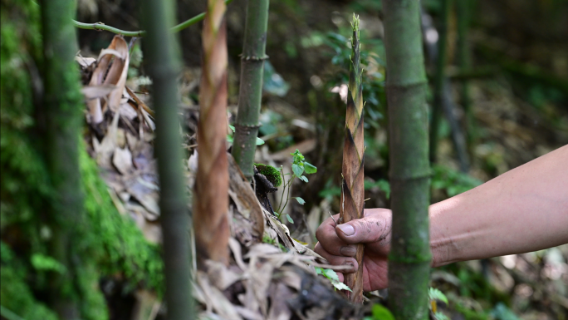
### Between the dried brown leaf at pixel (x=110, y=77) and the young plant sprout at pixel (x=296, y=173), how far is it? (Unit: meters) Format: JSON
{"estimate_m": 0.309}

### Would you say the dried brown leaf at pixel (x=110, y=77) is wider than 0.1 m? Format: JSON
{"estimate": false}

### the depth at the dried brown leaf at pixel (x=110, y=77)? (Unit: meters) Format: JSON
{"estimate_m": 0.877}

